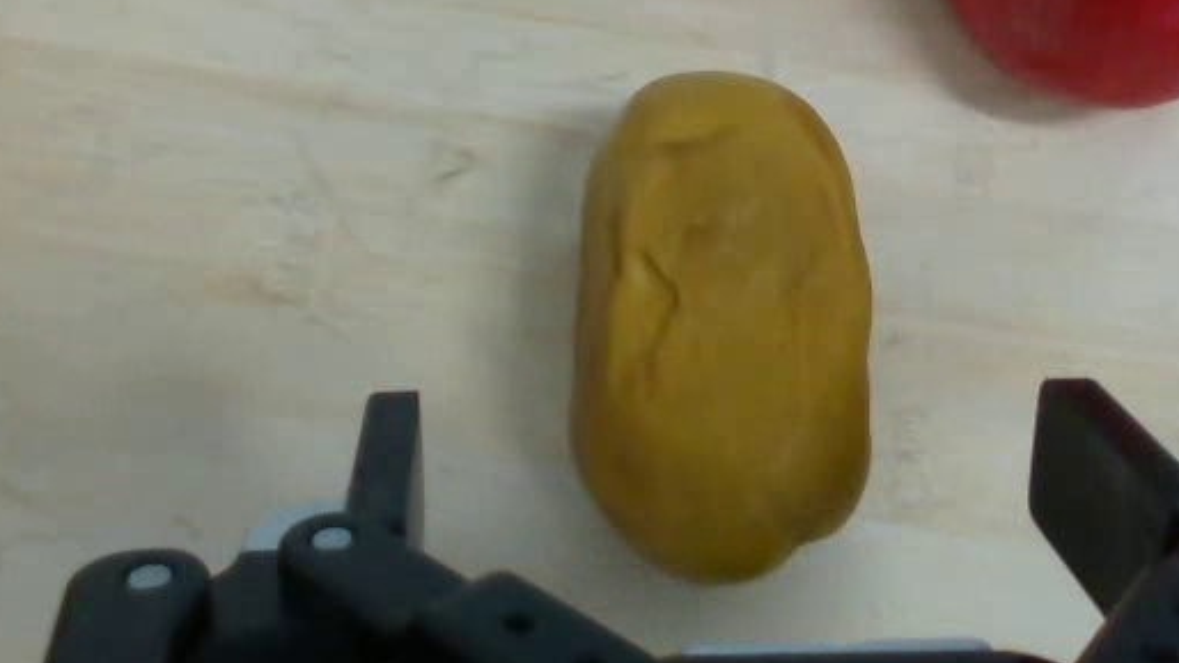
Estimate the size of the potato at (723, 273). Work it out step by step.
True size ~ 9.3 cm
Endpoints: (719, 581), (726, 72)
Size in pixels = sqrt((726 - 719)**2 + (581 - 72)**2) = 509 px
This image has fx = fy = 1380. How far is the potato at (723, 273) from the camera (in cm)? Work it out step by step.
Depth = focal length * true size / size in pixels = 1380 * 9.3 / 509 = 25.2 cm
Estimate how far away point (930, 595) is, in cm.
27.6
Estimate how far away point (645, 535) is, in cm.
24.4
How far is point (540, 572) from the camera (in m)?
0.27
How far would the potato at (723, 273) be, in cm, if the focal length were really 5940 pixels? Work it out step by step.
Depth = focal length * true size / size in pixels = 5940 * 9.3 / 509 = 108.5 cm
